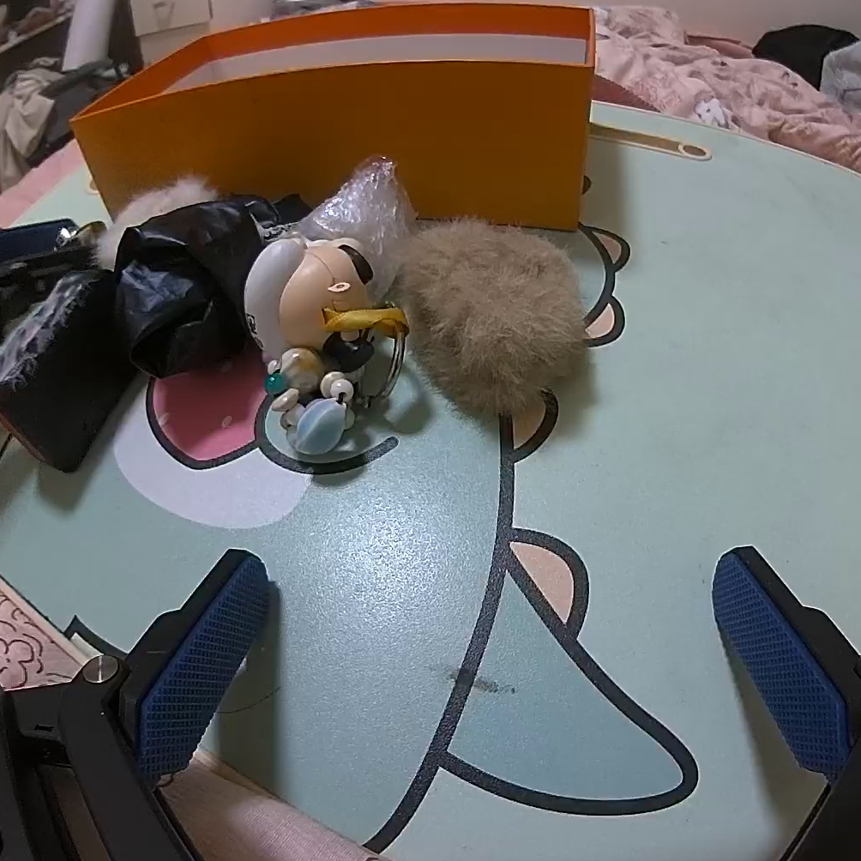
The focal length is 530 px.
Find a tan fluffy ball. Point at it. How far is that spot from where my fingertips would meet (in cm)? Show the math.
Where the fingertips would meet: pixel (495, 547), depth ≈ 12.9 cm
Tan fluffy ball: pixel (489, 297), depth ≈ 12.7 cm
Ahead = object depth - fingertip depth = 12.7 - 12.9 = -0.2 cm
Right of the fingertips ≈ -0.2 cm
Down from the fingertips ≈ -6.2 cm
Straight-line distance = √(ahead² + right² + down²) = √((-0.2)² + (-0.2)² + (-6.2)²) = 6.2 cm
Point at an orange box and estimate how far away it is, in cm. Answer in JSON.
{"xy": [474, 95], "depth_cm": 15.3}
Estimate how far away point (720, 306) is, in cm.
17.0
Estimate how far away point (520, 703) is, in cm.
9.7
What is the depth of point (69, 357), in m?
0.12
